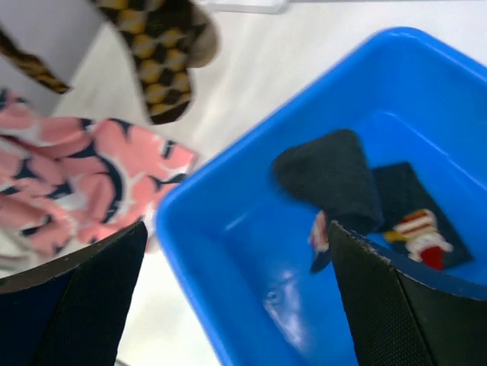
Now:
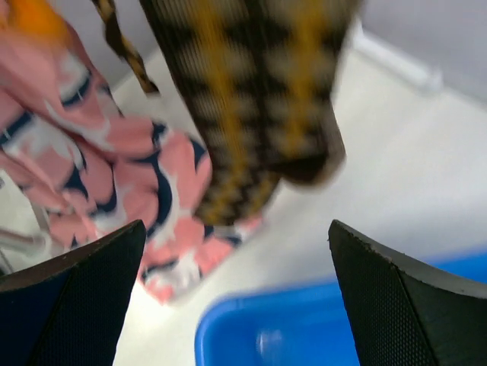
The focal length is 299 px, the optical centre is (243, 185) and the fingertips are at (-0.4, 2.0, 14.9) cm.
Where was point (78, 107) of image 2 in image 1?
[2, 111]
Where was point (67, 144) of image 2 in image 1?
[8, 148]
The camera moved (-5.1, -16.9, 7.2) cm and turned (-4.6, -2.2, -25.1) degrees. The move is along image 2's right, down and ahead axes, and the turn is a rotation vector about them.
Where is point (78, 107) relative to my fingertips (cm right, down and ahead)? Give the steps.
In image 1: (2, 111)
Lens distortion: small
With the camera's turn undone = (2, 111) rotated by (4.6, 2.2, 25.1) degrees = (71, -7)
Parallax in y = -7 - 107 = -114 px
Pixels from centre = -7 - 185 = -192 px
Depth = (focal length * move down - pixels from centre * move ahead) / parallax = (299 * (-16.9) - (-192) * 7.2) / (-114) = (-5053.1 - (-1382.4)) / (-114) = -3670.7 / (-114) = 32.2 cm
Right of the camera ≈ -17.9 cm
Down from the camera ≈ -8.5 cm
From the fingertips = (right, down, depth) - fingertips = (-17.9, -8.5, 32.2) - (-0.4, 2.0, 14.9) = (-17.5, -10.5, 17.3) cm
Would the fingertips close on that exact spot? no
